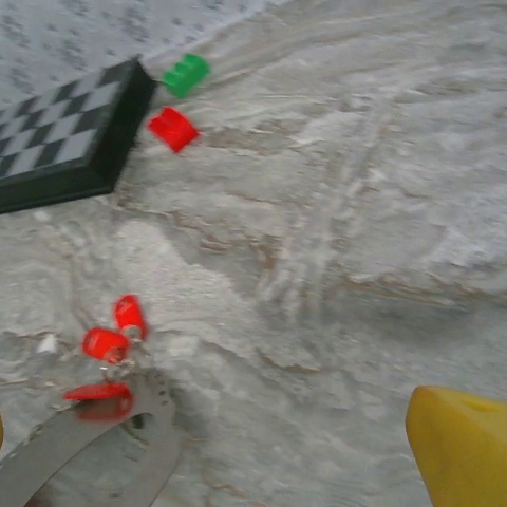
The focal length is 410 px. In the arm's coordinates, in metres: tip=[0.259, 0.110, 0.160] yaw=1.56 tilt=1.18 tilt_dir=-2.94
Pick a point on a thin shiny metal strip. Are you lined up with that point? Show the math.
Thin shiny metal strip: at (56, 440)
Spot straight below the gripper: (347, 500)
Error right in the picture ≈ -0.174 m
Error up in the picture ≈ 0.045 m
Picture right, in the arm's axes = (cos(yaw), sin(yaw)) = (cos(1.56), sin(1.56)) = (0.011, 1.000)
Picture up, in the arm's axes = (-sin(yaw), cos(yaw)) = (-1.000, 0.011)
Move = error right × picture right + error up × picture up = -0.174 × (0.011, 1.000) + 0.045 × (-1.000, 0.011) = (-0.047, -0.174) m
New position = tip + move = (0.259, 0.110) + (-0.047, -0.174) = (0.212, -0.064) m
Distance to move = √((-0.047)² + (-0.174)²) = 0.180 m
Lined up (within 0.02 m)? 0.180 ≥ 0.02, so no
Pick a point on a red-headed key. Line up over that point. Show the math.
Red-headed key: at (129, 316)
Spot straight below the gripper: (347, 500)
Error right in the picture ≈ -0.129 m
Error up in the picture ≈ 0.131 m
Picture right, in the arm's axes = (cos(yaw), sin(yaw)) = (cos(1.56), sin(1.56)) = (0.011, 1.000)
Picture up, in the arm's axes = (-sin(yaw), cos(yaw)) = (-1.000, 0.011)
Move = error right × picture right + error up × picture up = -0.129 × (0.011, 1.000) + 0.131 × (-1.000, 0.011) = (-0.132, -0.128) m
New position = tip + move = (0.259, 0.110) + (-0.132, -0.128) = (0.127, -0.018) m
Distance to move = √((-0.132)² + (-0.128)²) = 0.184 m
Already lined up (within 0.02 m)? 0.184 ≥ 0.02, so no
